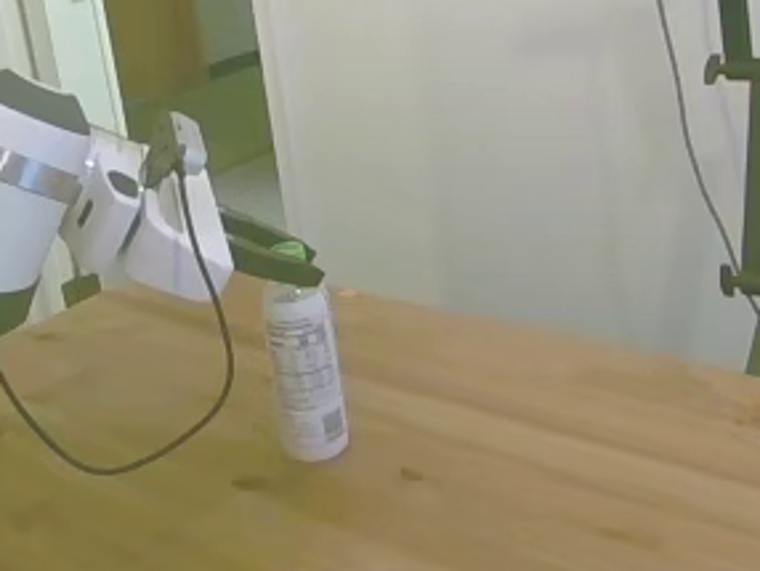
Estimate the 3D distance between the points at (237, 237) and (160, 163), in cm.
10.8
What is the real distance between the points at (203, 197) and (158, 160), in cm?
6.4
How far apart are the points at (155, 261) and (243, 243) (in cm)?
10.2
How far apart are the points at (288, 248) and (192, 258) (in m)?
0.153
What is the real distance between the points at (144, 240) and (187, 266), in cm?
3.6
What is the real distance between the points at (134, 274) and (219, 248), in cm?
6.7
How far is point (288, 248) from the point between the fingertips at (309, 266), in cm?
2.4
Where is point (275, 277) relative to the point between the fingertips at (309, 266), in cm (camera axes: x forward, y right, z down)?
-3.3, -2.7, 0.5
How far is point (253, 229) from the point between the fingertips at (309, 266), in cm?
5.8
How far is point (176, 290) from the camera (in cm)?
75.8
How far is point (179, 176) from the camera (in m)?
0.881
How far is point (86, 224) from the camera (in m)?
0.767
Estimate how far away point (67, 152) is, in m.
0.689
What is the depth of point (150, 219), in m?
0.751
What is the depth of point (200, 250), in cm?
75.4
